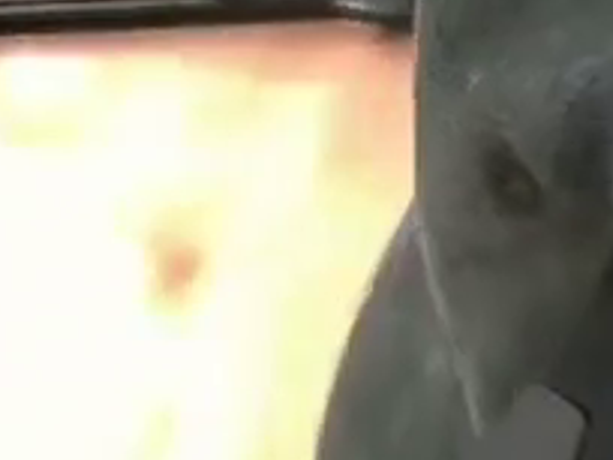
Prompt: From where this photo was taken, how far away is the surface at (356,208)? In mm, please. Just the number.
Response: 557

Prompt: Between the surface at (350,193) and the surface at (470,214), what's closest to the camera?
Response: surface at (470,214)

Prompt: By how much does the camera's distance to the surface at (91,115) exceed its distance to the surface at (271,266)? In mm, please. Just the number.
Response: 107

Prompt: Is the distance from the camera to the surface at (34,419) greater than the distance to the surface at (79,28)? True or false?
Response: False

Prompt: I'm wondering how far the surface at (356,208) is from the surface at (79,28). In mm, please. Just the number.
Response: 267

